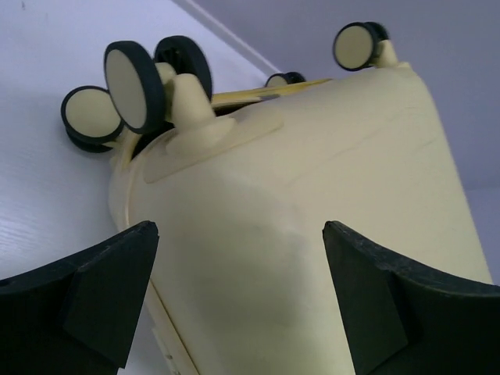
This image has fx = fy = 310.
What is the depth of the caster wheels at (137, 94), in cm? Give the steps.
Physical size ≈ 5.1 cm
Edge pixels: (118, 41), (151, 130)
Apparent size = √((151 − 118)² + (130 − 41)²) = 95 px
Distance = focal length × physical size / apparent size = 310 × 5.1 / 95 = 16.6 cm
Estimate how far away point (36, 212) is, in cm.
28.1
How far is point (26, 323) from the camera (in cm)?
6.4
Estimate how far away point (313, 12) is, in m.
0.447
